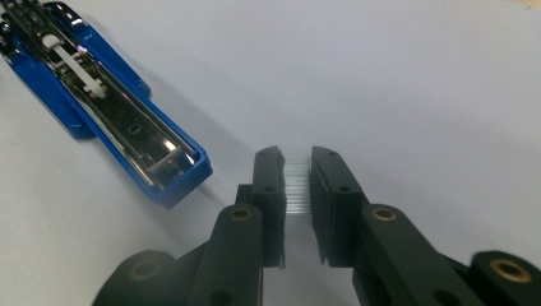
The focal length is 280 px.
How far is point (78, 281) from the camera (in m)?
0.11
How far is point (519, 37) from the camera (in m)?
0.17
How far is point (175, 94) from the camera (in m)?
0.17
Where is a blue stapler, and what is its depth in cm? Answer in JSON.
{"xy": [60, 58], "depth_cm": 14.3}
